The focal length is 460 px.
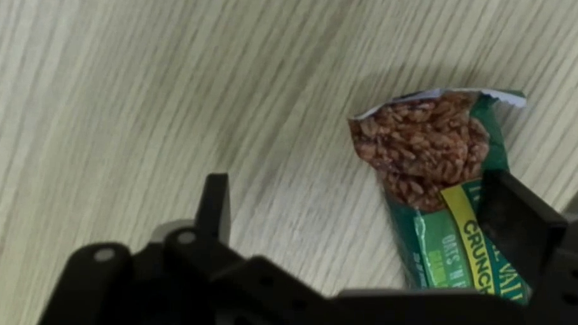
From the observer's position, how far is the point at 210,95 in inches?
6.68

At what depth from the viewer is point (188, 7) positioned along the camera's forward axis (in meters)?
0.159

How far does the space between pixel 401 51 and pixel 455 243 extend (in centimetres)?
7.0

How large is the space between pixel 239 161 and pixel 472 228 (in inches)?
3.39

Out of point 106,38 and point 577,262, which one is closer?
point 577,262

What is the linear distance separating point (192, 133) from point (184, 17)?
4.3 cm

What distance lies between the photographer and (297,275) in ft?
0.642

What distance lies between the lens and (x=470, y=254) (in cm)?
16.7

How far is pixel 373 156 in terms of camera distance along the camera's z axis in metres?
0.168

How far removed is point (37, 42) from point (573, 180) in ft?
0.683

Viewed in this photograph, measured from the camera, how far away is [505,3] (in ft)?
0.535

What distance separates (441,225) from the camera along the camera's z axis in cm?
16.4

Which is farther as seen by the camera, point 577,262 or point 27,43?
point 27,43

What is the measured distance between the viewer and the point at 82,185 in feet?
0.588

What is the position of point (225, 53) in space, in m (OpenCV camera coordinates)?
(-0.023, -0.039, 0.165)

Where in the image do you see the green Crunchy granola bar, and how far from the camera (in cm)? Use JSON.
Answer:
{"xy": [434, 200], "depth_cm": 16.2}

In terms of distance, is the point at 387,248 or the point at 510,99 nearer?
the point at 510,99

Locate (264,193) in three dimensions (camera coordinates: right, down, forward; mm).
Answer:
(-10, 12, 183)
